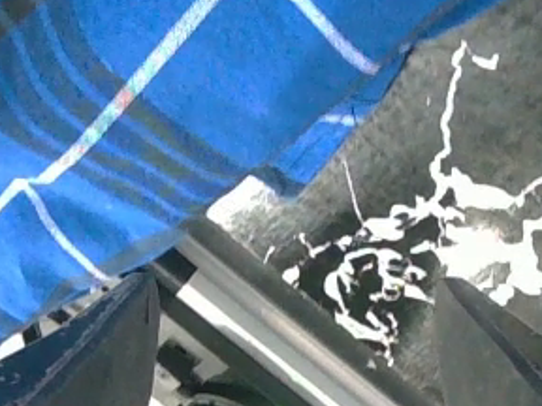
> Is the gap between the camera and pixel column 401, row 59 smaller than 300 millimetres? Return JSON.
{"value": true}
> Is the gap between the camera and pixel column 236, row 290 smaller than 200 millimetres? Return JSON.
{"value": false}
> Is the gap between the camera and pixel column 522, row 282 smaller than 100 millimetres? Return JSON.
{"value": false}
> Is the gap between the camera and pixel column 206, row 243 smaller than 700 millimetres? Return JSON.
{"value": true}
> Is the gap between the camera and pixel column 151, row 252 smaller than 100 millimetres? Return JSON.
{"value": false}
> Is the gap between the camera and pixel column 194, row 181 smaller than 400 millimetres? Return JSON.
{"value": true}
